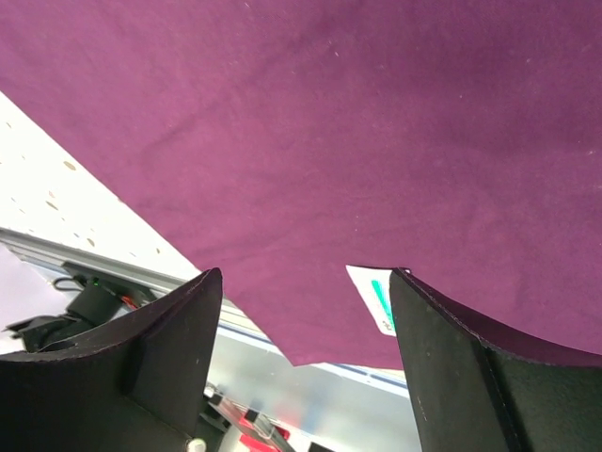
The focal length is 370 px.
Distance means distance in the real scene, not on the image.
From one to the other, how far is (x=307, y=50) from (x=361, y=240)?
0.127m

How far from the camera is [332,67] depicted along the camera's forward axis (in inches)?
6.62

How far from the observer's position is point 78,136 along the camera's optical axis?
29.9 centimetres

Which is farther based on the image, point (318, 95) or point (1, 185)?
point (1, 185)

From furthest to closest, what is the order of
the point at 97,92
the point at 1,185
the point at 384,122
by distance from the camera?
the point at 1,185 → the point at 97,92 → the point at 384,122

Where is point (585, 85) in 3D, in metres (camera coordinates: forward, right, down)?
(0.132, 0.100, -0.053)

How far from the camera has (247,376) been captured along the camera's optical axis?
661 millimetres

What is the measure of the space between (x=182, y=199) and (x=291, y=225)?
0.100m

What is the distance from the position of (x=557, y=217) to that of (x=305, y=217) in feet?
0.482

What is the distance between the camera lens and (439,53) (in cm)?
14.5

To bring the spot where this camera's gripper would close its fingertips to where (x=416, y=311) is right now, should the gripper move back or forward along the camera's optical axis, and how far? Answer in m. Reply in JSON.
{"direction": "back", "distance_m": 0.035}

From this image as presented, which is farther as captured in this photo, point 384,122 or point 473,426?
point 384,122

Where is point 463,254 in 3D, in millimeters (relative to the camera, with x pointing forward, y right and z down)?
(220, 92, 13)

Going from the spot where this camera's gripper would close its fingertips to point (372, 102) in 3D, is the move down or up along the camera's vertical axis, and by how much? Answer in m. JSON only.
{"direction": "up", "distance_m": 0.079}

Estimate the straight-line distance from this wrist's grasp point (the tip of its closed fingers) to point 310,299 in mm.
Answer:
200

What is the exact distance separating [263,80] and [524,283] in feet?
0.614

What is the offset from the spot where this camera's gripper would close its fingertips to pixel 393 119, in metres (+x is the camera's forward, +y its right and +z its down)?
(0.025, 0.042, -0.071)

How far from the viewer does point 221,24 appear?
17.5 centimetres

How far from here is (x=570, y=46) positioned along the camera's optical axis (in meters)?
0.126

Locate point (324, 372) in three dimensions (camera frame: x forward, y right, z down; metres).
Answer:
(0.479, 0.020, 0.182)

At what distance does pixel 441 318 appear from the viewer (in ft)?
0.307

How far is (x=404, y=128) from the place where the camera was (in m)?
0.175

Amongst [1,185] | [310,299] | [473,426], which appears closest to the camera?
[473,426]

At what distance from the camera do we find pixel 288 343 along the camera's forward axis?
1.412 feet

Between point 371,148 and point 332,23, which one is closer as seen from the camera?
point 332,23

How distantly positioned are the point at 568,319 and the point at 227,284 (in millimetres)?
299

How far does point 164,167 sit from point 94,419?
248 mm
